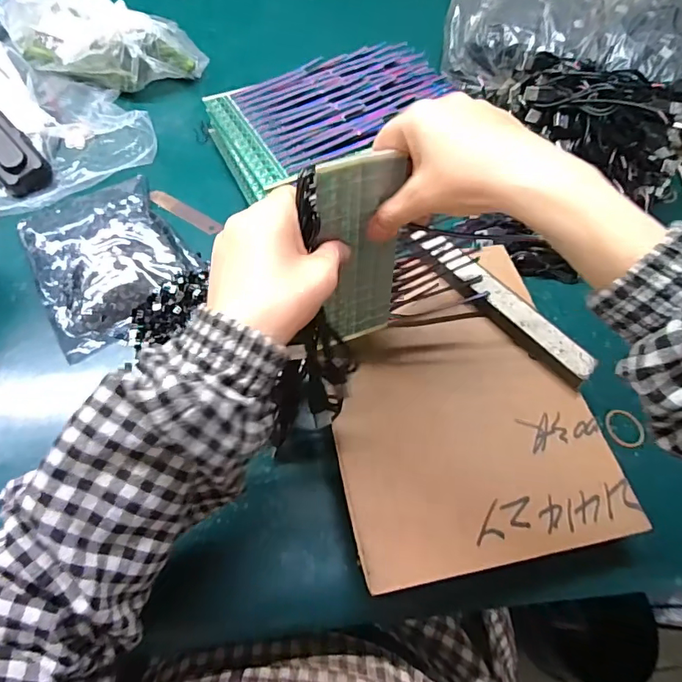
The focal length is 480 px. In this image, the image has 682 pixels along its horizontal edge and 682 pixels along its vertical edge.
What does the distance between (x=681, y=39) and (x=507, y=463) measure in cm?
58.0

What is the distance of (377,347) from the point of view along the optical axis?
1.379 ft

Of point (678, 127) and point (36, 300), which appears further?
point (678, 127)

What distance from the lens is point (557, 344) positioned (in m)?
0.423

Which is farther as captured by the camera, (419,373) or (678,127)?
(678,127)

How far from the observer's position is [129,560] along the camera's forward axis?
0.249m

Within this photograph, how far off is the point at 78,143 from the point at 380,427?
0.474 meters

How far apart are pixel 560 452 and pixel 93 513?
331 mm

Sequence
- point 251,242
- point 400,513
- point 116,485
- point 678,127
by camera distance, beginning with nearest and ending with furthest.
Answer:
point 116,485 < point 251,242 < point 400,513 < point 678,127

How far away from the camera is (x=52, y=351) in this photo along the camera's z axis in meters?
0.406

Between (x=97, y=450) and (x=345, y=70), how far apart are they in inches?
20.86

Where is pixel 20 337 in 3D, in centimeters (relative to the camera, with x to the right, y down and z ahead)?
(-28.8, -0.5, 41.2)

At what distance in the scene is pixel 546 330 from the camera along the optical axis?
1.397ft

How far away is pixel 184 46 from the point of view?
0.568 metres

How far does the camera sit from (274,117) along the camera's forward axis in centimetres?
52.9

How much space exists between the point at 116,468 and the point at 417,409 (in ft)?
0.775

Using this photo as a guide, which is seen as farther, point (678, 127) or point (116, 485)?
point (678, 127)

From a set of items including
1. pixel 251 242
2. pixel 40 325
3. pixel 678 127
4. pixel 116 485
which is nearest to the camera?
pixel 116 485

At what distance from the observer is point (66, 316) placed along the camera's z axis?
1.357ft

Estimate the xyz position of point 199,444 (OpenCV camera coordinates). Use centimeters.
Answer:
(-7.0, 4.9, 23.7)

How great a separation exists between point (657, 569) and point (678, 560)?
0.055ft

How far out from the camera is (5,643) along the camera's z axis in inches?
8.55

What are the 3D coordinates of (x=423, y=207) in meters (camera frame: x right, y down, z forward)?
(0.048, -0.081, 0.283)
